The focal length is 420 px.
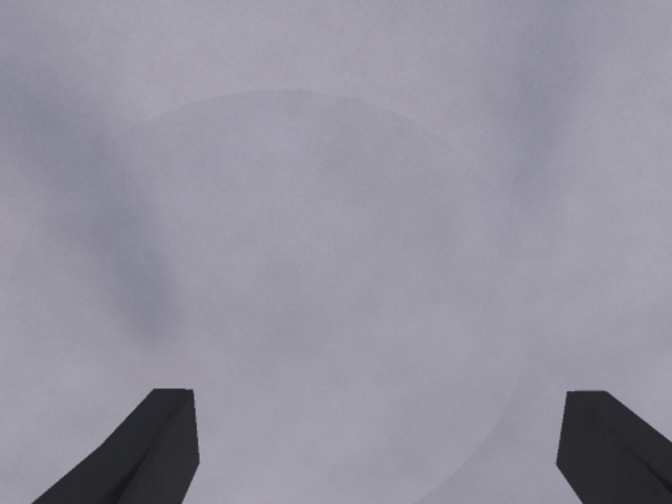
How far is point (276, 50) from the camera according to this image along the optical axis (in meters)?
0.088

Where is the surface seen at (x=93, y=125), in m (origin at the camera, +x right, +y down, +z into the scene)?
(-0.051, -0.027, 0.088)

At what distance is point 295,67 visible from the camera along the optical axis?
0.090 metres

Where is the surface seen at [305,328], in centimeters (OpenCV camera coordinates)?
(-0.8, 2.1, 11.4)

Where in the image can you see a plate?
(334, 238)

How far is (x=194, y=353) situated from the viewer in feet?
0.365

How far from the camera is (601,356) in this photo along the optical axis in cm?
12.5

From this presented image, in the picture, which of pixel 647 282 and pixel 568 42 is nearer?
pixel 568 42

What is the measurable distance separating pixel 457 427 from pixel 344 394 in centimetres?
4.1

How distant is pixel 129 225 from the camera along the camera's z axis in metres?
0.097

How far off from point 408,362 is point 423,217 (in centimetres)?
4.4

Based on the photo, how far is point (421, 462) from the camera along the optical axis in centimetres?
13.7

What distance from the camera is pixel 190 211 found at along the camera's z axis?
98 millimetres

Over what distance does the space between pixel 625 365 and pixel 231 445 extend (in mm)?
120

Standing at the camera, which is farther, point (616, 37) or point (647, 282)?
point (647, 282)

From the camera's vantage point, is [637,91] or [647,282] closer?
[637,91]

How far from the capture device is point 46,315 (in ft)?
0.333

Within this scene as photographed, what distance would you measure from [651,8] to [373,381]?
11.0 cm
